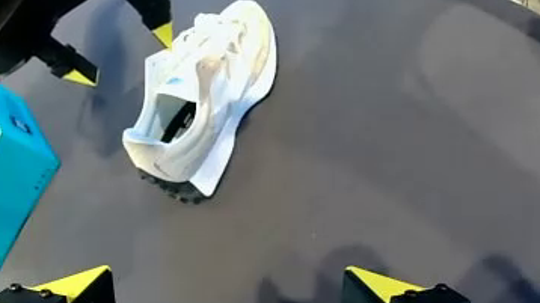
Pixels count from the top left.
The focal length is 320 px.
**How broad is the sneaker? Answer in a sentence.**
The sneaker is roughly 137mm across.

